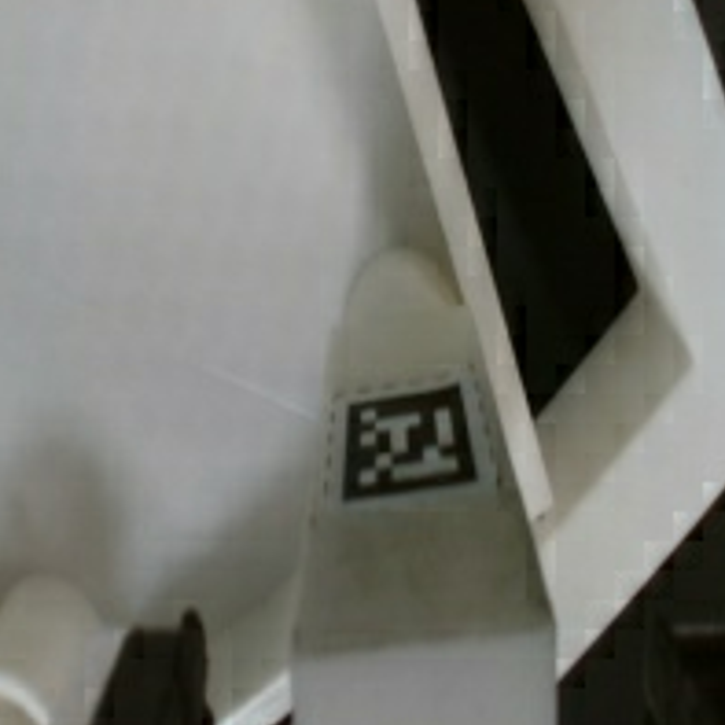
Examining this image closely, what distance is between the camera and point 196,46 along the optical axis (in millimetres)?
138

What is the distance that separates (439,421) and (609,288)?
7.7cm

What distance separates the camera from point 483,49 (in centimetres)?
13.8

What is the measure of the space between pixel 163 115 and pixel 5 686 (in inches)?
3.45

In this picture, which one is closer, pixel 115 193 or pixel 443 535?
pixel 443 535

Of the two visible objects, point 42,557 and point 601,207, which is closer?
point 601,207

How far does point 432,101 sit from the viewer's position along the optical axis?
119mm

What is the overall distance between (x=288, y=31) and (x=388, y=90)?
0.024 metres

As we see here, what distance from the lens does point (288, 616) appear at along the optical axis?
0.156 meters

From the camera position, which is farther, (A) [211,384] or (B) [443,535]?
(A) [211,384]

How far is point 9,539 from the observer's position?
16.6 cm

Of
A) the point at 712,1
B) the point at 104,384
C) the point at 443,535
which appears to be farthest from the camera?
the point at 104,384

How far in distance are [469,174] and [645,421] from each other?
2.07 inches

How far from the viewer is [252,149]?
0.143 metres

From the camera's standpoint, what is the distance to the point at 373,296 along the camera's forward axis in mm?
136

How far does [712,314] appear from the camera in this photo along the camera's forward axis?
4.82 inches

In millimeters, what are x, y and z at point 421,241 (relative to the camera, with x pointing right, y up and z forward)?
(15, 17, 146)

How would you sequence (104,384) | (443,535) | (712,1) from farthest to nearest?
(104,384) > (712,1) > (443,535)

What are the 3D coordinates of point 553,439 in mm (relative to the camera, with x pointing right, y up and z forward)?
(50, -11, 149)

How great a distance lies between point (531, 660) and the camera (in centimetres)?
6.4

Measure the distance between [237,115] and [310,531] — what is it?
0.079 m

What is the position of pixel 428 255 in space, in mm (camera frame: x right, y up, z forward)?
(17, 15, 147)
